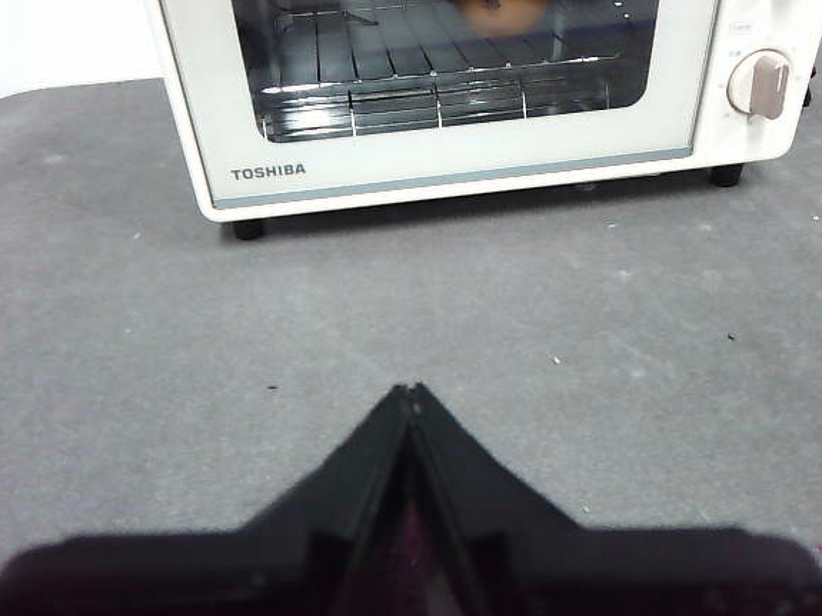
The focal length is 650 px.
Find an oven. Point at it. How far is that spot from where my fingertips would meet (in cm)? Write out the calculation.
Where the fingertips would meet: at (413, 429), depth: about 12.3 cm
Oven: at (558, 100), depth: about 37.7 cm
Ahead = object depth - fingertip depth = 37.7 - 12.3 = 25.4 cm
Right of the fingertips: about 8.6 cm
Down from the fingertips: about -13.0 cm
Straight-line distance = sqrt(ahead^2 + right^2 + down^2) = sqrt(25.4^2 + 8.6^2 + (-13.0)^2) = 29.8 cm
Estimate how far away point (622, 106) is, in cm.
38.3
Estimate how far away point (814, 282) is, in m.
0.34
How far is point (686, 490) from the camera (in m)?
0.24
